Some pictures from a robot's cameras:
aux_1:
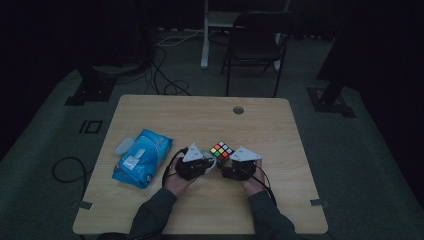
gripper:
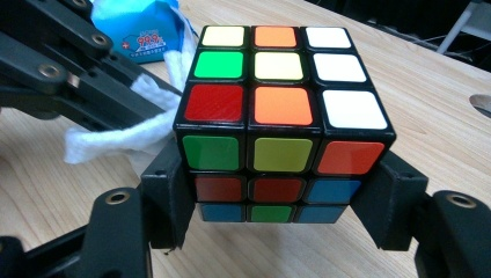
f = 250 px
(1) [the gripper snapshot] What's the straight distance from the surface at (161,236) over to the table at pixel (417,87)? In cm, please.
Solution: 31.7 cm
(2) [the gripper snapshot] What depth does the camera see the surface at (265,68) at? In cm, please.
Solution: 7.8 cm
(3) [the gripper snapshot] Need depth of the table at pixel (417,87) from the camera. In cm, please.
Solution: 28.4 cm
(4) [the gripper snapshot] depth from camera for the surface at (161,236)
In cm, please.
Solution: 7.2 cm
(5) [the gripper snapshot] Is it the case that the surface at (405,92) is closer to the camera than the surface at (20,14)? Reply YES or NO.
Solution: NO
